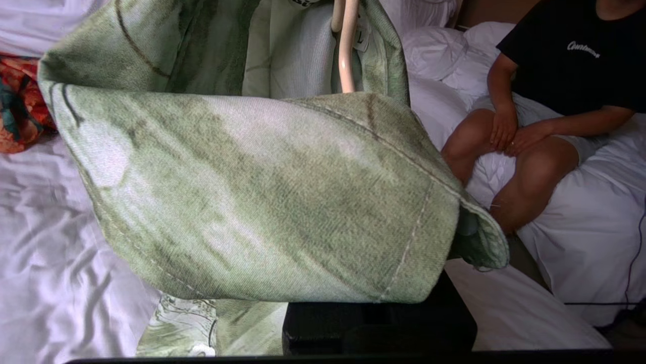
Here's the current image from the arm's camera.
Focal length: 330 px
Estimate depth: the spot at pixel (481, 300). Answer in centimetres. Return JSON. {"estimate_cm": 56.8}
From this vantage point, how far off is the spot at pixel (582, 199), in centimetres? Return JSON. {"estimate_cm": 100.7}
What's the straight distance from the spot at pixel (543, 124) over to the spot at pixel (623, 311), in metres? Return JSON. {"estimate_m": 0.629}
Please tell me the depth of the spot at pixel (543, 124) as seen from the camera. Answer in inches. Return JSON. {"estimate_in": 42.7}
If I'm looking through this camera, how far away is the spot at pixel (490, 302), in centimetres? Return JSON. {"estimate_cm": 56.7}
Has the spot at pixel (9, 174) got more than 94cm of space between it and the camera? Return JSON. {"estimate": false}
